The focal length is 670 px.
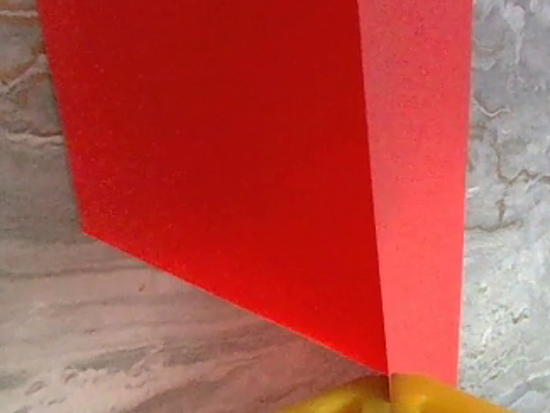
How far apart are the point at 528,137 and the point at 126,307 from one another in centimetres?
13.7

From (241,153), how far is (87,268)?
0.143 feet

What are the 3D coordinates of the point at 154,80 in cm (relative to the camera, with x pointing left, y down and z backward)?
(1.3, -1.4, -7.7)

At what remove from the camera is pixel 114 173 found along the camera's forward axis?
0.090m

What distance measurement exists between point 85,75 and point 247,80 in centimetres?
2.6

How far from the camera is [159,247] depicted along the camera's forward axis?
8.9cm

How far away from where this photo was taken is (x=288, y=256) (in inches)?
3.03

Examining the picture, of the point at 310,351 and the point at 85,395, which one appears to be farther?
the point at 310,351

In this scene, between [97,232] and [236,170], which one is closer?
[236,170]

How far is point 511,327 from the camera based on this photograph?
0.227 meters

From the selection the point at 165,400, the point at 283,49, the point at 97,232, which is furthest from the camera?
the point at 165,400

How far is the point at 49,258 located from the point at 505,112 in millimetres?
131

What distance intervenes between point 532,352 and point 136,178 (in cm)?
20.8

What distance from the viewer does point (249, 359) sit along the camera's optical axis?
0.452 feet

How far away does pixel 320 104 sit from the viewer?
0.068 m

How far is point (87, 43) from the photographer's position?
82 mm

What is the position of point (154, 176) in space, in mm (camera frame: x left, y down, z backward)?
(14, -4, -84)

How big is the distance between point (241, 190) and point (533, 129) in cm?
14.9

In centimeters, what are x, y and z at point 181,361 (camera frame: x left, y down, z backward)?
(1.6, 2.8, -12.6)

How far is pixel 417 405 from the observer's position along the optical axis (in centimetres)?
8.0

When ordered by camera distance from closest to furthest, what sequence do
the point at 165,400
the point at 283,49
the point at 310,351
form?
1. the point at 283,49
2. the point at 165,400
3. the point at 310,351

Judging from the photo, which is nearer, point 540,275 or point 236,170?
point 236,170

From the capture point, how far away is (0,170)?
0.306 ft
